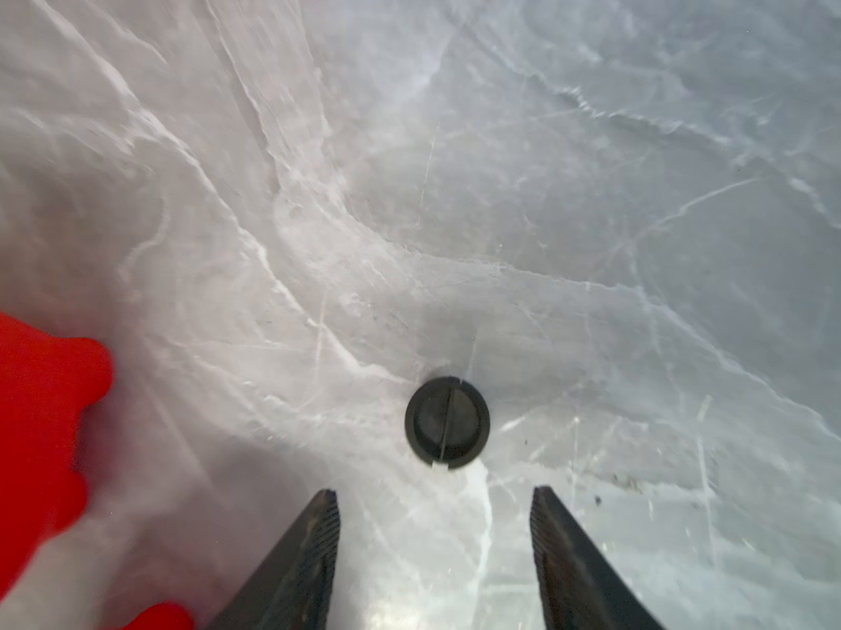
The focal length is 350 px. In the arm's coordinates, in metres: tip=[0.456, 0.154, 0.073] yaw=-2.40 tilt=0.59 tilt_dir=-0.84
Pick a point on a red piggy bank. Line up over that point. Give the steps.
Red piggy bank: at (20, 379)
Going straight down, the gripper lands at: (436, 453)
Error right in the picture: about -0.137 m
Error up in the picture: about 0.031 m
Picture right, in the arm's axes = (cos(yaw), sin(yaw)) = (cos(-2.40), sin(-2.40)) = (-0.737, -0.675)
Picture up, in the arm's axes = (-sin(yaw), cos(yaw)) = (0.675, -0.737)
Move = error right * picture right + error up * picture up = -0.137 * (-0.737, -0.675) + 0.031 * (0.675, -0.737) = (0.122, 0.070) m
Goal = tip + move = (0.456, 0.154) + (0.122, 0.070) = (0.578, 0.224) m
Distance to move = sqrt(0.122^2 + 0.070^2) = 0.141 m
Lined up before the move (within 0.02 m)? 0.141 >= 0.02, so no
